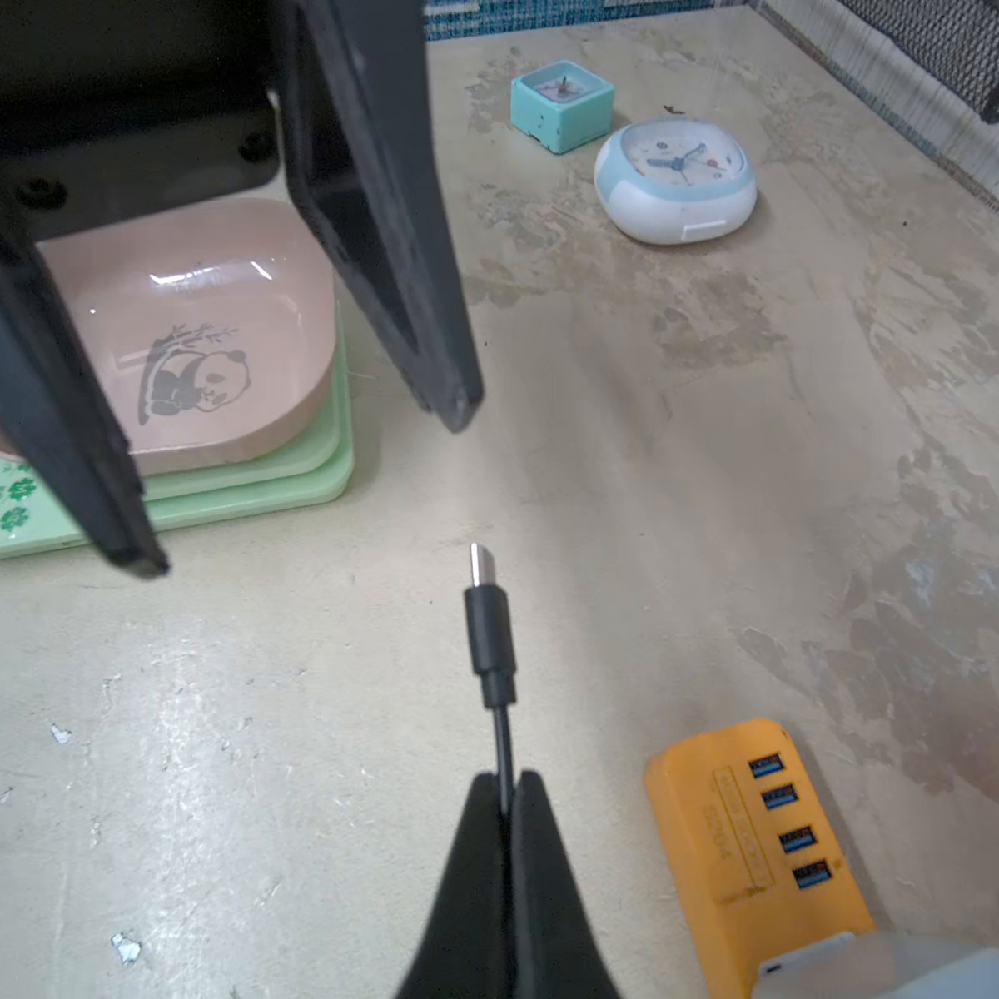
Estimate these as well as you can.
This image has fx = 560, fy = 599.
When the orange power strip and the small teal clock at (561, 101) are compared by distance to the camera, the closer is the orange power strip.
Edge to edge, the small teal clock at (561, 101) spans 81 millimeters.
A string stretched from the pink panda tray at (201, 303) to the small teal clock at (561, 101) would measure 302 millimeters.
